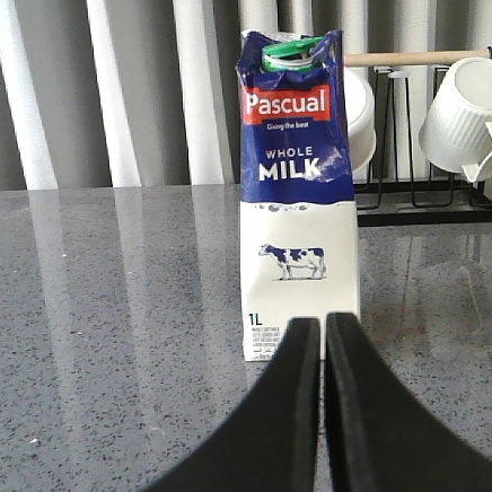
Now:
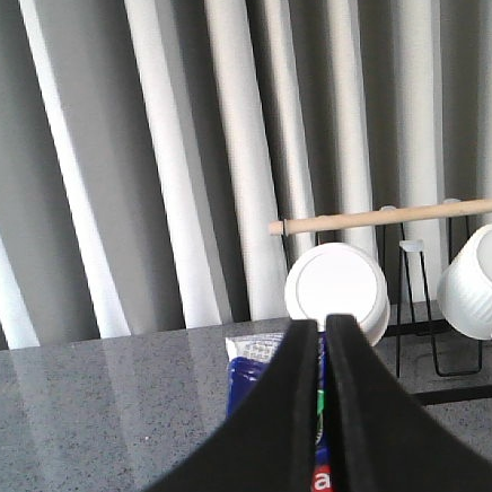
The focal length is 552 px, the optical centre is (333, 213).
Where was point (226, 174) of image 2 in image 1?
[237, 41]
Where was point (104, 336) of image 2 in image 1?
[116, 186]
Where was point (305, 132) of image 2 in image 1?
[312, 0]
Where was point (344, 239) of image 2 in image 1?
hidden
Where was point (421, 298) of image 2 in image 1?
[405, 169]
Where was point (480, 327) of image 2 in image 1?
[452, 155]
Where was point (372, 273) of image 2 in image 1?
[363, 87]
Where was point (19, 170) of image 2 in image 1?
[52, 19]
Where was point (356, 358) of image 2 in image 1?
on the gripper
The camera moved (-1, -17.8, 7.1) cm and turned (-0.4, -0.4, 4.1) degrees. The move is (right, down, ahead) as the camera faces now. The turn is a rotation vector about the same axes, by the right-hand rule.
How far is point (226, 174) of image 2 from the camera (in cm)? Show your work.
In image 1: (237, 41)
Lens distortion: small
With the camera's turn undone = (237, 41) rotated by (0.4, 0.4, -4.1) degrees = (229, 44)
Disparity in y = 44 − 174 = -130 px
Pixels from centre = 44 − 213 = -169 px
Depth = (focal length × move down − pixels from centre × move ahead) / disparity = (552 × (-17.8) − (-169) × 7.1) / (-130) = (-9825.6 − (-1199.9)) / (-130) = -8625.7 / (-130) = 66.4 cm
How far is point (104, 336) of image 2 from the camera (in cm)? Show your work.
In image 1: (116, 186)
Lens distortion: small
With the camera's turn undone = (116, 186) rotated by (0.4, 0.4, -4.1) degrees = (119, 198)
Disparity in y = 198 − 336 = -138 px
Pixels from centre = 198 − 213 = -15 px
Depth = (focal length × move down − pixels from centre × move ahead) / disparity = (552 × (-17.8) − (-15) × 7.1) / (-138) = (-9825.6 − (-106.5)) / (-138) = -9719.1 / (-138) = 70.4 cm
